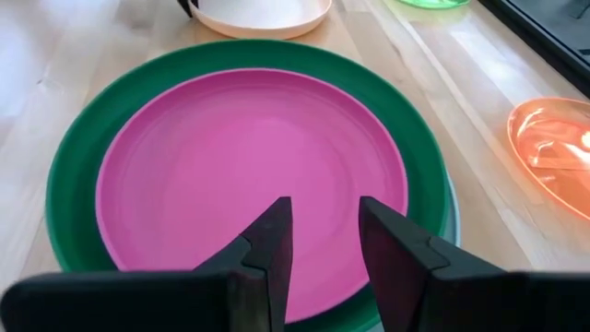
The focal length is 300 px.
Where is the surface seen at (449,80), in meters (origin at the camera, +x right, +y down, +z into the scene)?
(0.170, -0.096, 0.330)

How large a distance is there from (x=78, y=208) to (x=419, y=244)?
178 mm

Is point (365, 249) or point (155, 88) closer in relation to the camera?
point (365, 249)

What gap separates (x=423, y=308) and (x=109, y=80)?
317 millimetres

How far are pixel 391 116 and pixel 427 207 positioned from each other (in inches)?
3.17

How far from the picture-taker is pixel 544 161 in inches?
10.39

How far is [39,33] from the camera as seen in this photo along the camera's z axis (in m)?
0.319

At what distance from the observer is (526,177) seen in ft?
0.823

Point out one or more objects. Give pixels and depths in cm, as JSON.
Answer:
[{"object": "magenta plate", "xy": [249, 158], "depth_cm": 21.8}]

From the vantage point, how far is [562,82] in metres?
0.349

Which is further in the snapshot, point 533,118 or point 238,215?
point 533,118

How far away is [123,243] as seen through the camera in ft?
0.523

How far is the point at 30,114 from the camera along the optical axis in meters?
0.246

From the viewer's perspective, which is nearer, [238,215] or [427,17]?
[238,215]

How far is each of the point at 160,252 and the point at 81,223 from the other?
4.5cm

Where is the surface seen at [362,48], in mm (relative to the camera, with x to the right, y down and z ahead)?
(80, -141, 355)

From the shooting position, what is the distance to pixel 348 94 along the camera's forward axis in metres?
0.232

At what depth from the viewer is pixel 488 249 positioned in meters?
0.206
